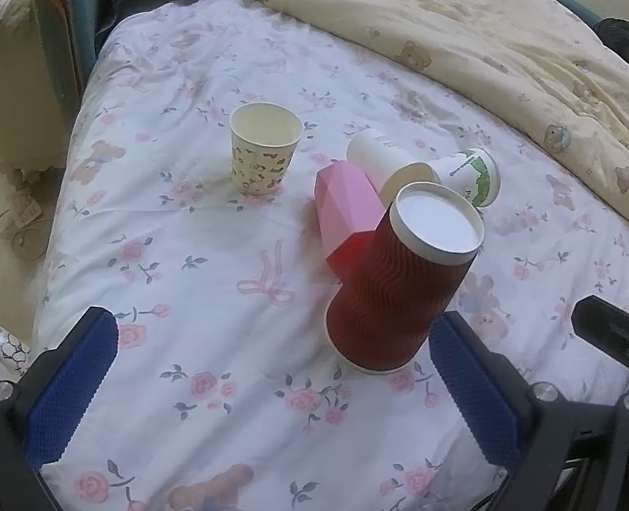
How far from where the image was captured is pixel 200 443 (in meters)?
0.205

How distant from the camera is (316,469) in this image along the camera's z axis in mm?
214

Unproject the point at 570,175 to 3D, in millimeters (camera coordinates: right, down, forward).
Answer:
(418, -111, 482)

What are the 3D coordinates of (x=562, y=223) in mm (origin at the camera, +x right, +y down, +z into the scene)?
(334, -30, 414)

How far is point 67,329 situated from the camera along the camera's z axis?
0.708 ft

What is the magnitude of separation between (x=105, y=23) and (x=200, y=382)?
23.82 inches

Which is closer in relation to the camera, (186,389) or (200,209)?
(186,389)

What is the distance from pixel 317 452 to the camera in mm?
223

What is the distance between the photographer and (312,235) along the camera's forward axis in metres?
0.345

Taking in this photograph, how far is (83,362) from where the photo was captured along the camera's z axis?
82 millimetres

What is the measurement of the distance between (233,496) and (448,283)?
0.182m

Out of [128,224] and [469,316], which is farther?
[469,316]

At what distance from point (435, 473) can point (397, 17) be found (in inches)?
27.50

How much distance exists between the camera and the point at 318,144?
1.417 feet

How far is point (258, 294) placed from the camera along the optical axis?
29.5 centimetres

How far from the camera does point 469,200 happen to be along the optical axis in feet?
1.222

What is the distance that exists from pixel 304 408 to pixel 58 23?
58.2 cm

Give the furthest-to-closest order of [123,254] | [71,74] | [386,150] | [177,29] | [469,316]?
1. [177,29]
2. [71,74]
3. [386,150]
4. [469,316]
5. [123,254]

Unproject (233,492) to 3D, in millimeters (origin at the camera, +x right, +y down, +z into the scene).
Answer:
(-44, 148, 190)

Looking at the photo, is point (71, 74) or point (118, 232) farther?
point (71, 74)

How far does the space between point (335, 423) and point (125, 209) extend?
0.250m

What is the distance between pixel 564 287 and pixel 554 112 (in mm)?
320

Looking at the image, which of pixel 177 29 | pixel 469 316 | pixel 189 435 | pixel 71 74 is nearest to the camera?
pixel 189 435
